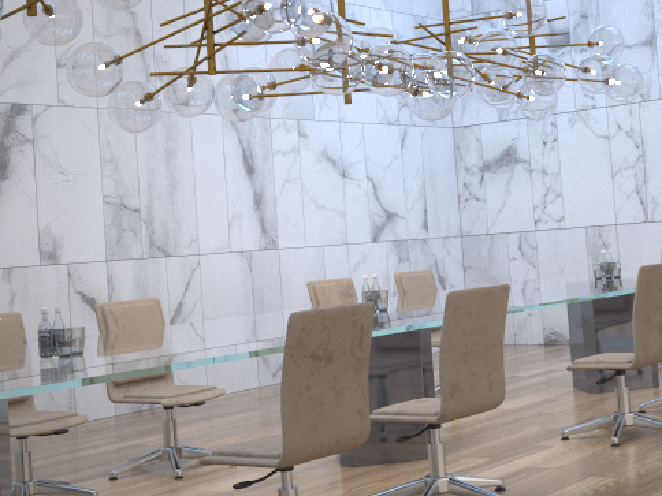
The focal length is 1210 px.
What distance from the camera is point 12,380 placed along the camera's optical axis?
14.6 ft

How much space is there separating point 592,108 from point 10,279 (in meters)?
6.33

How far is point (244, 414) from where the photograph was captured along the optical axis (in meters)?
9.49

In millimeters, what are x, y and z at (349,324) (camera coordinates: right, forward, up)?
(75, 4771, -297)

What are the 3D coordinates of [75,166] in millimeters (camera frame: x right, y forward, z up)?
(-2020, 9908, 662)

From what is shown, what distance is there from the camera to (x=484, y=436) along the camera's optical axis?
746 cm

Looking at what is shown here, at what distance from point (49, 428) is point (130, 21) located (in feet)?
16.0

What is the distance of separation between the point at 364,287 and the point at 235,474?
1266 mm

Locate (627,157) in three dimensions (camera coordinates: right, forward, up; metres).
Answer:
(3.08, 12.40, 0.94)

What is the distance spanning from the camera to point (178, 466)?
7.02 meters

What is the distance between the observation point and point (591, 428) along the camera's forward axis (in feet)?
23.2

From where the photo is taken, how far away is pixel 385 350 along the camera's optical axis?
269 inches

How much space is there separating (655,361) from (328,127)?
5957mm

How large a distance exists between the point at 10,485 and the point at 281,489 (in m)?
1.14

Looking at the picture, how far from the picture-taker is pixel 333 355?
4732mm

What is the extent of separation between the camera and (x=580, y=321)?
906 cm

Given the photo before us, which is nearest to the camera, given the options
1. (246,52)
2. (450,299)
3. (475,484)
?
(450,299)

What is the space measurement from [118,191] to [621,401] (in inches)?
192

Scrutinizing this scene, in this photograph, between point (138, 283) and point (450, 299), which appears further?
point (138, 283)

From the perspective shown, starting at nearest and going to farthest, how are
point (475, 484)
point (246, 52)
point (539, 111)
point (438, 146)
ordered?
point (475, 484) → point (539, 111) → point (246, 52) → point (438, 146)

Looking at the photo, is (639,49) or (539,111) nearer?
(539,111)

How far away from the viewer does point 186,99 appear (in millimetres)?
6672

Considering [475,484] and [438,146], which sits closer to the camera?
[475,484]
